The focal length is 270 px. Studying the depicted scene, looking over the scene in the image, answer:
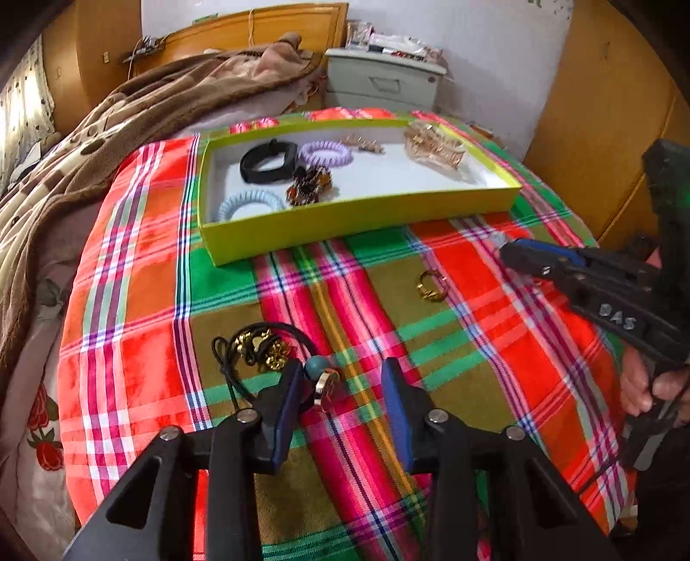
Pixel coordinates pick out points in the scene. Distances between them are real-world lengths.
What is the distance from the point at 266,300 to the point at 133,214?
0.571ft

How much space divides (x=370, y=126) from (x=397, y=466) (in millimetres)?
312

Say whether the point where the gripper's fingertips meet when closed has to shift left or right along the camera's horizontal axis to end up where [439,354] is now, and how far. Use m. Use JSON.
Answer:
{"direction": "right", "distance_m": 0.054}

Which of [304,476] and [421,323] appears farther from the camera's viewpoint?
[421,323]

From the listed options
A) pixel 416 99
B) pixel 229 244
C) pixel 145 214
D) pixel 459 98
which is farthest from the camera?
pixel 459 98

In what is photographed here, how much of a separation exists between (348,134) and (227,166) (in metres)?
0.136

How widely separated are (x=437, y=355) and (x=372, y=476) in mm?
72

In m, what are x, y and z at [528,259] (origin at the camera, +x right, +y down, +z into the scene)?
(0.119, -0.024, 0.138)

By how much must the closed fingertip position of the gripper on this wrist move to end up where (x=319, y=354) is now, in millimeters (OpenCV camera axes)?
(-11, -5, 3)

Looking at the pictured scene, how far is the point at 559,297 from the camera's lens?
17.1 centimetres

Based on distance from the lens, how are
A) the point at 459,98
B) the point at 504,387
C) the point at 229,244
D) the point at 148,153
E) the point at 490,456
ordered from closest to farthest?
the point at 490,456, the point at 504,387, the point at 229,244, the point at 148,153, the point at 459,98

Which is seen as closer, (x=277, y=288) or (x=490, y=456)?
(x=490, y=456)

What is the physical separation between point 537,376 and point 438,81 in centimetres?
91.8

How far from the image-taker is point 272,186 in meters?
0.206

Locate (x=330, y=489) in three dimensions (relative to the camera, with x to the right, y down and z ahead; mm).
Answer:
(-5, 87, 96)

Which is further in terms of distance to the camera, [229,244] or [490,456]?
[229,244]

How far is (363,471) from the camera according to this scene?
0.336 feet

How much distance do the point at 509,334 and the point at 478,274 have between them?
49 mm

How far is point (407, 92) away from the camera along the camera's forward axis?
2.220 feet

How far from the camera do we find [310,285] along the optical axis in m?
0.154

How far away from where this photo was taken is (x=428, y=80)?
61.8 centimetres

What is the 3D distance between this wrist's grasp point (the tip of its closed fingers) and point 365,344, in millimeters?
18

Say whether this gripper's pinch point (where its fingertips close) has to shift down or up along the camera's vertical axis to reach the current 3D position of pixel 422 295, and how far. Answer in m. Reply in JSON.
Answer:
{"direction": "up", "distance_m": 0.036}

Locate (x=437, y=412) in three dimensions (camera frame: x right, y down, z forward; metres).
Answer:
(0.031, 0.037, 0.076)

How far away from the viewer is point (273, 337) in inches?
4.84

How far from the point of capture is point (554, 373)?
13.0 centimetres

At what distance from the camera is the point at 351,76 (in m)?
0.661
